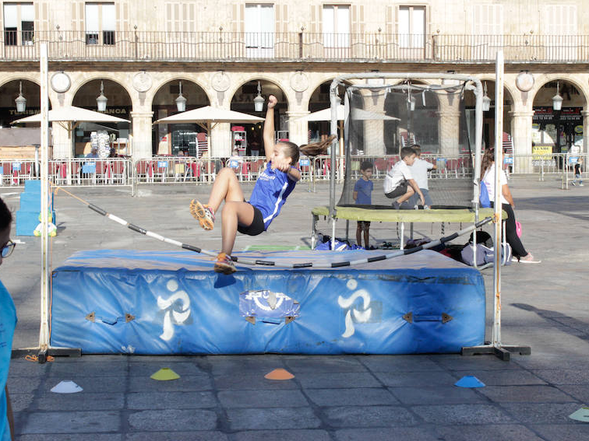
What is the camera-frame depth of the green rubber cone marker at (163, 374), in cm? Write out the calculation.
Opposite edges: (150, 378), (180, 376)
Physical size across the line of sight ≈ 18.2 cm
Size in pixels = √((180 - 150)² + (378 - 376)²) = 30 px
Focal length ≈ 850 px
Distance from the camera = focal length · physical size / size in pixels = 850 · 18.2 / 30 = 515.7 cm
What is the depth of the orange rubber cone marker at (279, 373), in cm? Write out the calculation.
Opposite edges: (264, 376), (294, 376)
Physical size across the line of sight ≈ 18.7 cm
Size in pixels = 294 - 264 = 30 px
Distance from the camera = focal length · physical size / size in pixels = 850 · 18.7 / 30 = 529.8 cm
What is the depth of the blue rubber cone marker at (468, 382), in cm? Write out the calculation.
Opposite edges: (455, 383), (484, 384)
Physical size across the line of sight ≈ 17.8 cm
Size in pixels = √((484 - 455)² + (384 - 383)²) = 29 px
Distance from the camera = focal length · physical size / size in pixels = 850 · 17.8 / 29 = 521.7 cm
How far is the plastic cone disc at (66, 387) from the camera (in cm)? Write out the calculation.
Opposite edges: (50, 389), (82, 389)
Physical size across the line of sight ≈ 18.8 cm
Size in pixels = 82 - 50 = 32 px
Distance from the camera = focal length · physical size / size in pixels = 850 · 18.8 / 32 = 499.4 cm
